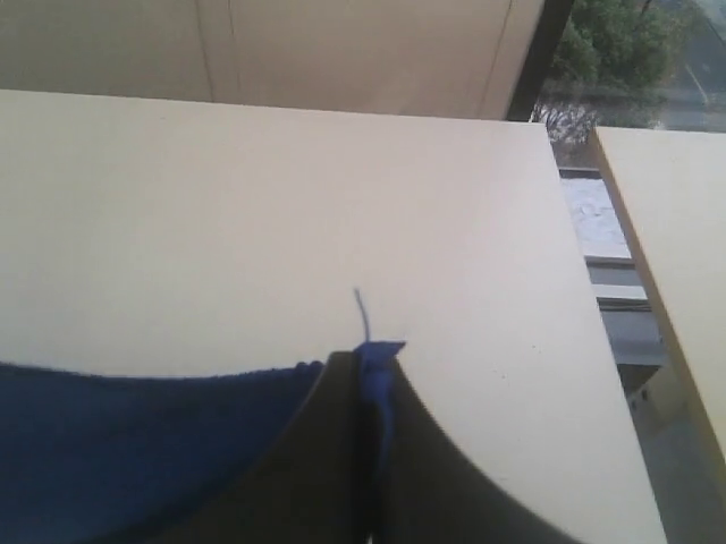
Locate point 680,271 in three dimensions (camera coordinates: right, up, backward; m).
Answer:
(0.360, -0.026, -0.637)

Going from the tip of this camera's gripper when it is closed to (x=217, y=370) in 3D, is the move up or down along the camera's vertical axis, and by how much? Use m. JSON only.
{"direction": "down", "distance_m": 0.079}

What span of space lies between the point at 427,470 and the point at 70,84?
1.11 meters

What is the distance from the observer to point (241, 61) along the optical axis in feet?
3.33

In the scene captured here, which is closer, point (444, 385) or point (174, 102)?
point (444, 385)

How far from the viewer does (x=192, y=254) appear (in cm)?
59.0

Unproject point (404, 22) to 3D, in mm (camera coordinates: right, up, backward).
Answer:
(76, 401, -995)

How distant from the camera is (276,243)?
0.61 meters

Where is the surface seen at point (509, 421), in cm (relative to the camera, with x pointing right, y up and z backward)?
(13.1, -15.3, -49.8)

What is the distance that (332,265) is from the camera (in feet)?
1.94

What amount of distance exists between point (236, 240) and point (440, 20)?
2.065 feet

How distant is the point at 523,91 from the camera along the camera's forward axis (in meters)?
1.16

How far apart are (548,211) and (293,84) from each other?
1.966 ft

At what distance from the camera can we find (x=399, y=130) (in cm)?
73.5

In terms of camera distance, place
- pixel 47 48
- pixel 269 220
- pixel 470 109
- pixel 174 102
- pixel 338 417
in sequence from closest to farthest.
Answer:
pixel 338 417, pixel 269 220, pixel 174 102, pixel 47 48, pixel 470 109

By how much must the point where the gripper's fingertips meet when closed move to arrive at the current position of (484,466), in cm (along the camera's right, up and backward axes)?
(10.4, -15.1, -35.2)

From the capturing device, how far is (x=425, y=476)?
7.3 centimetres

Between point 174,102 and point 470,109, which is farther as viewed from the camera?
point 470,109

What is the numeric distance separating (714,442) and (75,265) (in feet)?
2.09

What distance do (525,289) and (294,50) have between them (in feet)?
2.14

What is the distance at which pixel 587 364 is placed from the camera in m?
0.54

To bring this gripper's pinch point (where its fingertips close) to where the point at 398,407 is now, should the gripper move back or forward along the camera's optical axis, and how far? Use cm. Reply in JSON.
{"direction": "back", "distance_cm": 2.8}

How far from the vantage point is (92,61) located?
0.98m

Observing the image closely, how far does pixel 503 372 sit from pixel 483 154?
0.30 meters

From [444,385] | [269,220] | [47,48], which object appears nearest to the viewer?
[444,385]

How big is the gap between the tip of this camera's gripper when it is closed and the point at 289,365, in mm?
411

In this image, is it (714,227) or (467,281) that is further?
(714,227)
